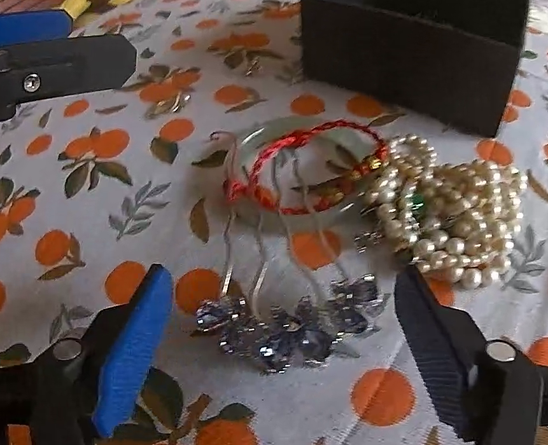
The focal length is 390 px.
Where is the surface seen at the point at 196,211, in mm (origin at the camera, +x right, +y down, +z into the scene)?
(-35, -5, 177)

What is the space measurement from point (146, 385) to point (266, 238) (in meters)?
0.08

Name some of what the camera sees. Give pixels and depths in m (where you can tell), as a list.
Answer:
- red cord (305,168)
- black open box (414,44): 0.176 m
- blue crystal necklace (286,327)

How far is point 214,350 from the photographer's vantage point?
0.446ft

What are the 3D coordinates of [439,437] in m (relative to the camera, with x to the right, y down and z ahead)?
(0.053, 0.073, 0.108)

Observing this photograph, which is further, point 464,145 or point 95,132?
point 95,132

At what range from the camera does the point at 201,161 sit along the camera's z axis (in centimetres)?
19.8

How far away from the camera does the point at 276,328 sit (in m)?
0.13

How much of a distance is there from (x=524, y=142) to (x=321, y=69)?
0.13 metres

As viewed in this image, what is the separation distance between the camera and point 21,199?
19.2cm

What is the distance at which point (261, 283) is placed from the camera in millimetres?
152

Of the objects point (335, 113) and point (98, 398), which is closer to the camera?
point (98, 398)

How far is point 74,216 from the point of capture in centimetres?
18.1

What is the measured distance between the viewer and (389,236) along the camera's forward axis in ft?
0.50

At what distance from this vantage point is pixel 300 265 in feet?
0.51

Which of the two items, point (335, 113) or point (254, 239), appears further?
point (335, 113)

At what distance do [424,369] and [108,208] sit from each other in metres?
0.16
